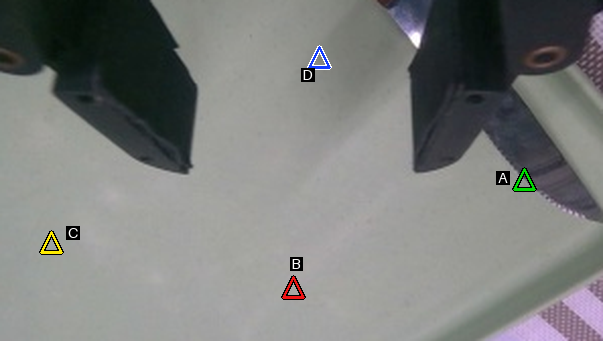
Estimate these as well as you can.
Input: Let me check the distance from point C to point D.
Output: 14.9 centimeters.
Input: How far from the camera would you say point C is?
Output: 20.5 centimeters.
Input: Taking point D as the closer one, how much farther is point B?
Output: 5.1 centimeters.
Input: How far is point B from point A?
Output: 10.3 centimeters.
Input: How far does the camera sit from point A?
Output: 14.5 centimeters.
